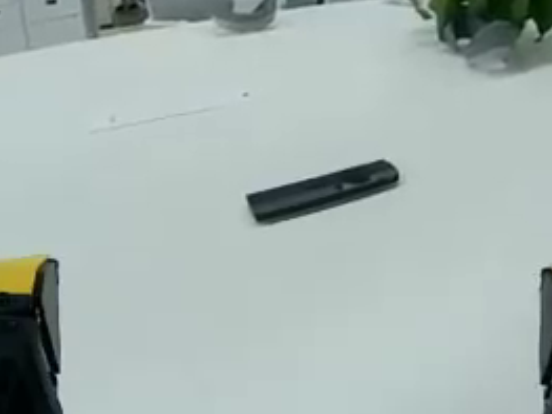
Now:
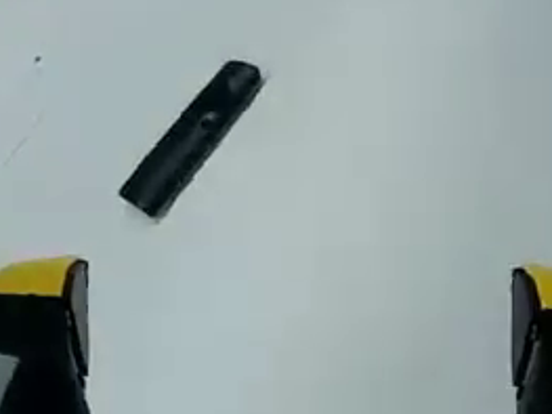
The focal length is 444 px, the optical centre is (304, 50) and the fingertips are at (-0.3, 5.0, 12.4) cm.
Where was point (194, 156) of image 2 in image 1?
[319, 202]
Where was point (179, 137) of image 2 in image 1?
[314, 186]
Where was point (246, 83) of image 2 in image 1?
[385, 179]
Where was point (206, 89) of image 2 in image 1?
[354, 169]
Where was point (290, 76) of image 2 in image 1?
[422, 188]
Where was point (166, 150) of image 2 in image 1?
[300, 189]
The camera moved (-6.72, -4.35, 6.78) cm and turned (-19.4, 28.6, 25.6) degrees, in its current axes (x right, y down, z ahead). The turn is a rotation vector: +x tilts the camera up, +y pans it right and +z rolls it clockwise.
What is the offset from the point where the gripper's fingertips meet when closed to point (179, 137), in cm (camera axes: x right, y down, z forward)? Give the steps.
Same point in image 1: (314, 186)
Lens distortion: small
Corrected for the turn = (314, 186) rotated by (19.4, -28.6, -25.6) degrees = (115, 72)
Shift in y = 72 - 137 = -65 px
Pixels from centre = 72 - 50 = 22 px
Depth = (focal length * move down - pixels from centre * move ahead) / shift = (444 * (-4.35) - 22 * 6.78) / (-65) = (-1931.4 - 149.16) / (-65) = -2080.56 / (-65) = 32.0 cm
Right of the camera: about -9.4 cm
Down from the camera: about 6.6 cm
From the fingertips = (right, down, depth) - fingertips = (-9.4, 6.6, 32.0) - (-0.3, 5.0, 12.4) = (-9.1, 1.6, 19.6) cm
Between the fingers? no
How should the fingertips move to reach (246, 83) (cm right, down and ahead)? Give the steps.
Same point in image 1: (385, 179)
Lens distortion: too large to triangulate
Depth: about 35.4 cm
Right of the camera = (x - centre x) * depth / focal length = (246 - 304) * 35.4 / 444 = -4.6 cm
Down from the camera = (y - centre y) * depth / focal length = (83 - 50) * 35.4 / 444 = 2.6 cm
From the fingertips = (right, down, depth) - fingertips = (-4.6, 2.6, 35.4) - (-0.3, 5.0, 12.4) = (-4.3, -2.4, 23.0) cm
Between the fingers? no
